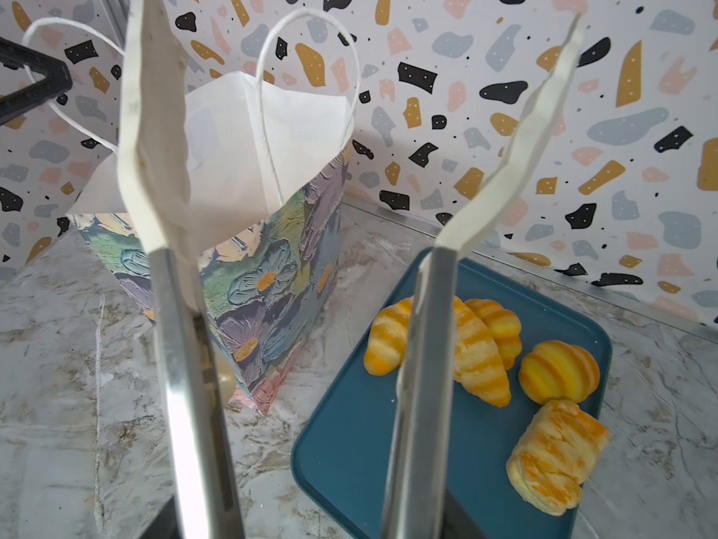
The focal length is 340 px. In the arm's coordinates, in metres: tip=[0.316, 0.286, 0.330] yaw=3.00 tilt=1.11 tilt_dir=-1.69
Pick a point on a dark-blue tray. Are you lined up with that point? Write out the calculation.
Dark-blue tray: pixel (357, 460)
Spot straight below the gripper: (324, 535)
Gap right in the image: about 0.040 m
Gap up in the image: about 0.065 m
Image right, in the arm's axes = (cos(yaw), sin(yaw)) = (cos(3.00), sin(3.00)) = (-0.990, 0.141)
Image up, in the arm's axes = (-sin(yaw), cos(yaw)) = (-0.141, -0.990)
Move = gap right * image right + gap up * image up = 0.040 * (-0.990, 0.141) + 0.065 * (-0.141, -0.990) = (-0.049, -0.059) m
Goal = tip + move = (0.316, 0.286) + (-0.049, -0.059) = (0.267, 0.227) m
Length of the move = sqrt((-0.049)^2 + (-0.059)^2) = 0.077 m
Lined up (within 0.02 m)? 0.077 >= 0.02, so no
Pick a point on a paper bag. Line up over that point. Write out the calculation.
Paper bag: pixel (270, 282)
Spot straight below the gripper: (324, 535)
Gap right in the image: about -0.033 m
Gap up in the image: about 0.143 m
Image right, in the arm's axes = (cos(yaw), sin(yaw)) = (cos(3.00), sin(3.00)) = (-0.990, 0.141)
Image up, in the arm's axes = (-sin(yaw), cos(yaw)) = (-0.141, -0.990)
Move = gap right * image right + gap up * image up = -0.033 * (-0.990, 0.141) + 0.143 * (-0.141, -0.990) = (0.013, -0.146) m
Goal = tip + move = (0.316, 0.286) + (0.013, -0.146) = (0.329, 0.140) m
Length of the move = sqrt(0.013^2 + (-0.146)^2) = 0.147 m
Lined up before moving (within 0.02 m)? 0.147 >= 0.02, so no
